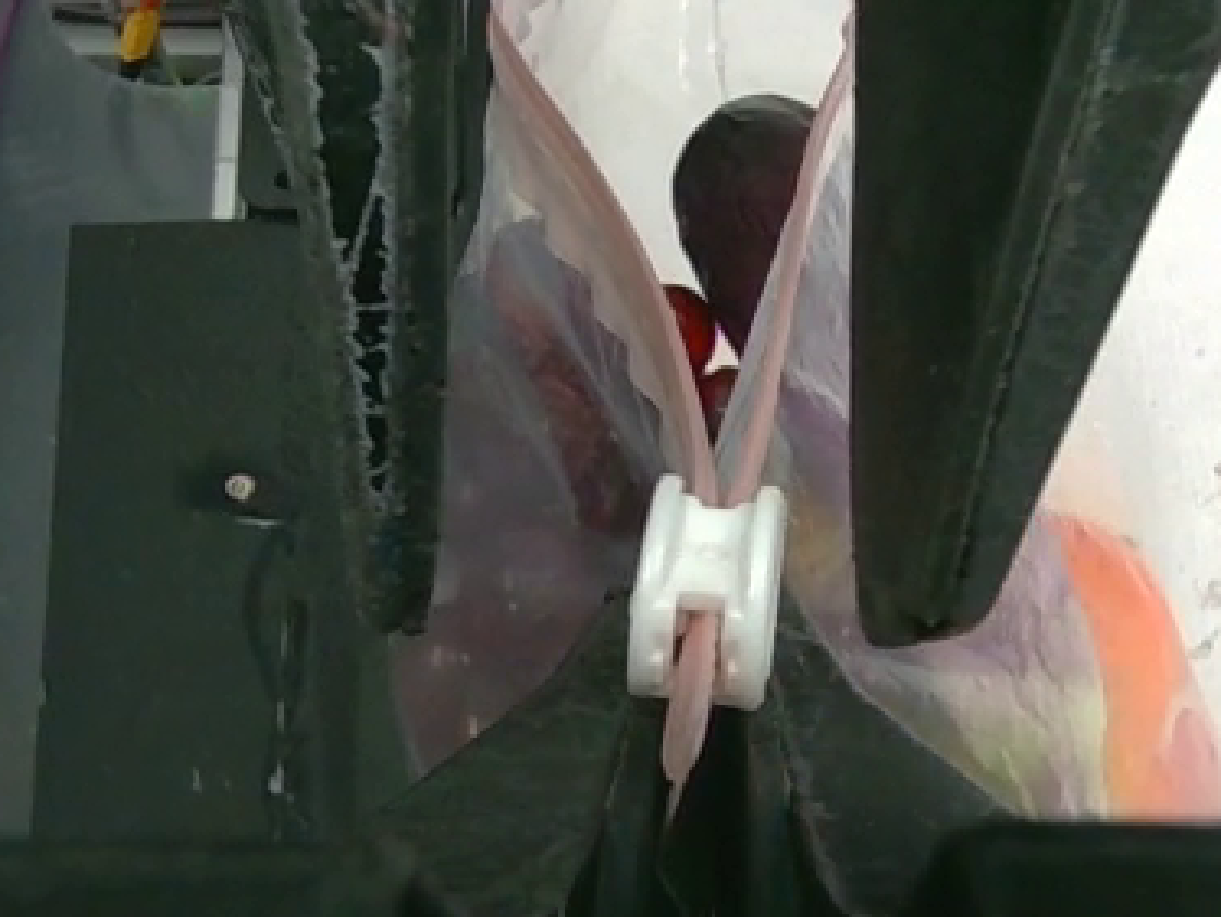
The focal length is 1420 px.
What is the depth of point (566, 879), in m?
0.070
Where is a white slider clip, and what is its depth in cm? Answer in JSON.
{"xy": [706, 569], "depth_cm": 10.8}
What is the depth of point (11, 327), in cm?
44.0
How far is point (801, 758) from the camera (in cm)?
9.3
